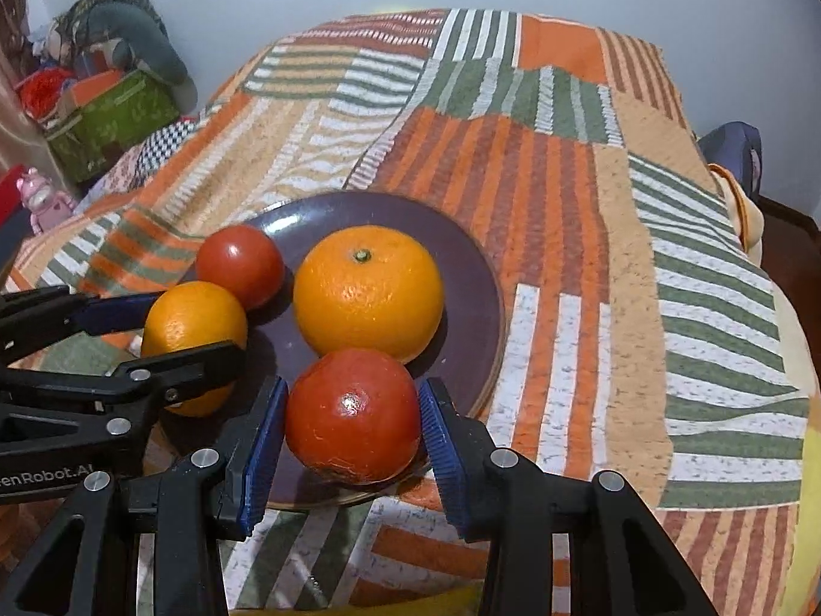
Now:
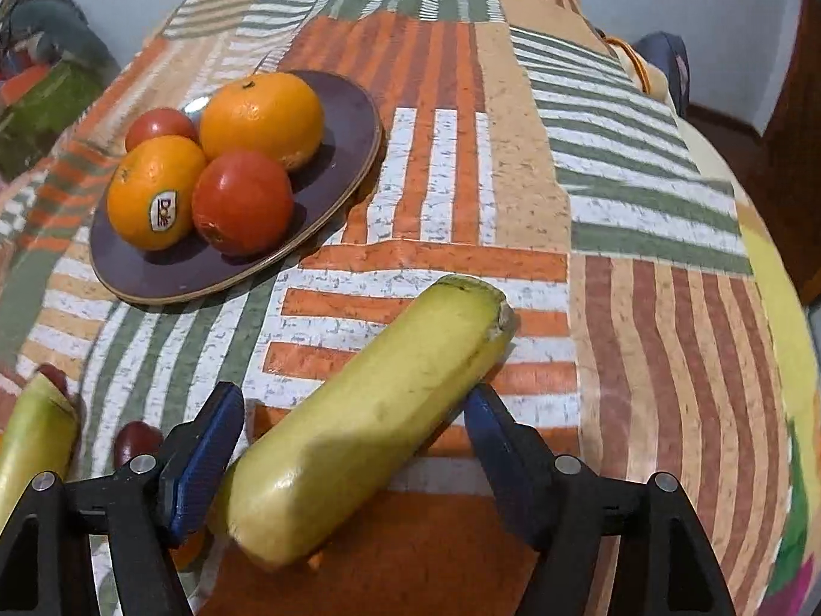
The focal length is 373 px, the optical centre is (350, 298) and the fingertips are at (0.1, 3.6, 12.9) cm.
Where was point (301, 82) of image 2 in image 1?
[422, 253]
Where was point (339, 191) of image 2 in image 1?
[456, 411]
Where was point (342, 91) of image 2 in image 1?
[458, 247]
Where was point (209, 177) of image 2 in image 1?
[324, 387]
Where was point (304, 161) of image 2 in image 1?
[419, 352]
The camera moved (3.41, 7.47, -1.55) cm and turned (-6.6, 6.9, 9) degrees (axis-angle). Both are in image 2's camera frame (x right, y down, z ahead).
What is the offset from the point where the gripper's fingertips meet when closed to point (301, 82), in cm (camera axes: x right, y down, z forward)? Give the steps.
Match in image 1: (422, 253)
Lens distortion: too large to triangulate
Depth ≈ 16.8 cm
Right of the camera ≈ -2.5 cm
Down from the camera ≈ -11.1 cm
From the fingertips = (right, down, depth) − fingertips = (-2.5, -11.1, 16.8) − (0.1, 3.6, 12.9) = (-2.6, -14.7, 3.9) cm
Between the fingers? no
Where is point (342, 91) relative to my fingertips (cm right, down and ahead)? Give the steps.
Match in image 1: (458, 247)
Lens distortion: too large to triangulate
Depth ≈ 20.6 cm
Right of the camera ≈ -0.5 cm
Down from the camera ≈ -12.8 cm
From the fingertips = (right, down, depth) − fingertips = (-0.5, -12.8, 20.6) − (0.1, 3.6, 12.9) = (-0.6, -16.4, 7.7) cm
Between the fingers? no
